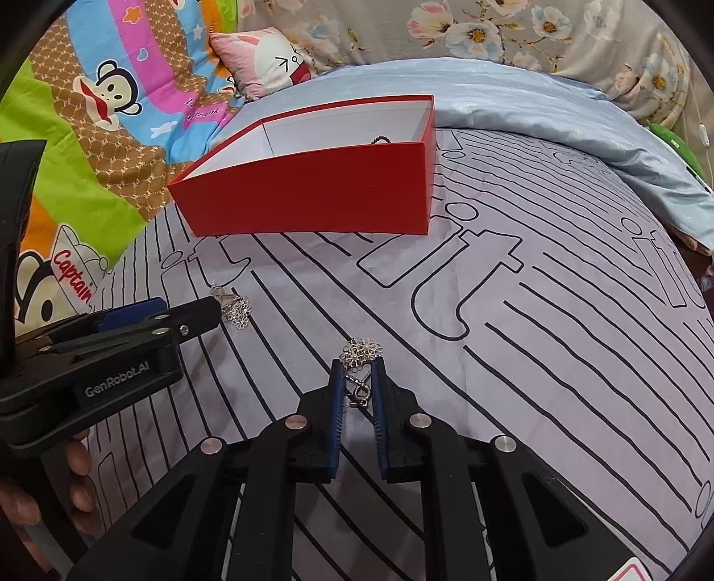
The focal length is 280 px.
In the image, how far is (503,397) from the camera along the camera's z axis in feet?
0.35

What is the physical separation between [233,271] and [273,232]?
0.05 meters

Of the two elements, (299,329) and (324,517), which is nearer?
(324,517)

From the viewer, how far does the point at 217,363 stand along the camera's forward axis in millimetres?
146

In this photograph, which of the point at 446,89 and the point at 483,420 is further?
the point at 446,89

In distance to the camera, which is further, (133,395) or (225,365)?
(225,365)

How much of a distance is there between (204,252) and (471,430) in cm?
24.4

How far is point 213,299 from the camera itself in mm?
144

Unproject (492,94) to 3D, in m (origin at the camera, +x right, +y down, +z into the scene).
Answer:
(0.247, -0.378, 0.358)

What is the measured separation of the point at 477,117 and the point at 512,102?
12.3 cm

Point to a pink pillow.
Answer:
[263,58]

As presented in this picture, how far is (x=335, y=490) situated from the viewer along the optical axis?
0.317 ft

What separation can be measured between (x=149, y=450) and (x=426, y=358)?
0.17 meters

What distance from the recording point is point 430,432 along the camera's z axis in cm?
7.1

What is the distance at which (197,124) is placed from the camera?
43.8 cm

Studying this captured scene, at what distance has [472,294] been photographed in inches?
5.70

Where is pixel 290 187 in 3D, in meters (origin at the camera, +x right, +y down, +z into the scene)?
(-0.046, -0.077, 0.174)

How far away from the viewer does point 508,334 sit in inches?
4.93
